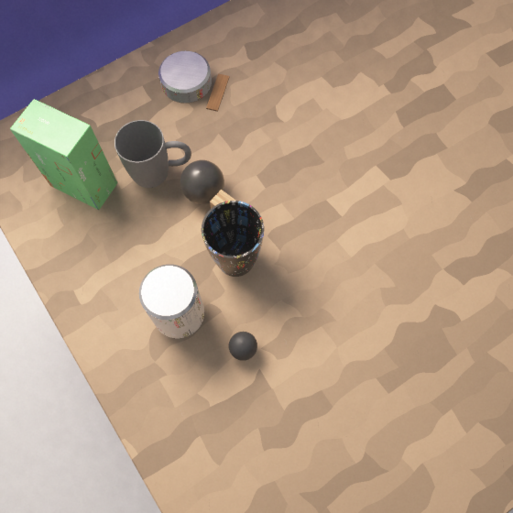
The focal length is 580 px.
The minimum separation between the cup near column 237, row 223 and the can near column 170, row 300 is 39 mm.
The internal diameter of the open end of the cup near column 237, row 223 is 77 mm.
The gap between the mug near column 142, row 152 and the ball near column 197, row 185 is 10 mm.
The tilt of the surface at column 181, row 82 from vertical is 90 deg.
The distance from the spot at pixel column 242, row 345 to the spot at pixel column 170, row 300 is 120 mm.
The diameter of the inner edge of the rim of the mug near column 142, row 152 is 68 mm.
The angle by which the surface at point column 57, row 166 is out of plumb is 0 deg.
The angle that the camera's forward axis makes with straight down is 21 deg.
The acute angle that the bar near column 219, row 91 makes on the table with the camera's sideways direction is 75 deg.
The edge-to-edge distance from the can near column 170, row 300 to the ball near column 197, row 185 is 128 mm.
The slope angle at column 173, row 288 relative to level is 0 deg.
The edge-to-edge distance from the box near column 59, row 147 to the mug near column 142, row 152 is 18 mm.
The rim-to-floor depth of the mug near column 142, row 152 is 84 mm.
